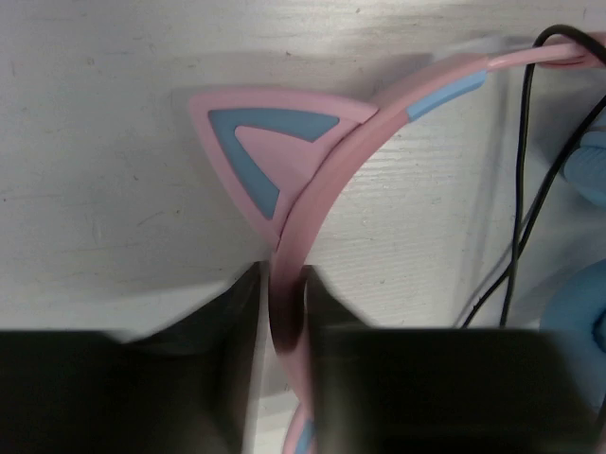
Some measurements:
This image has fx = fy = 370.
**Where does the headphones at pixel (x=331, y=163) sit laterally compared with the fingertips? Answer in a sentence.**
Measured sideways from the fingers, the position of the headphones at pixel (x=331, y=163) is 1.7 cm to the right.

**Compute the distance along the gripper's forward axis from the finger tips to the headphones at pixel (x=331, y=163). Answer in a sentence.**
The approach-axis offset between the TCP and the headphones at pixel (x=331, y=163) is 0.9 cm.

